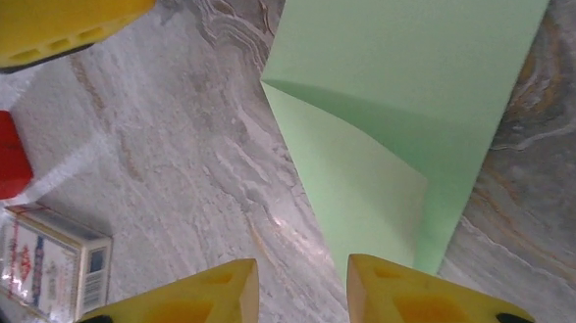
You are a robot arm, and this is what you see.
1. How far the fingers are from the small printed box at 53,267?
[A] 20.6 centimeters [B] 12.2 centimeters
[A]
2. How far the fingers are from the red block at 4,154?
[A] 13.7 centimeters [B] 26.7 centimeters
[B]
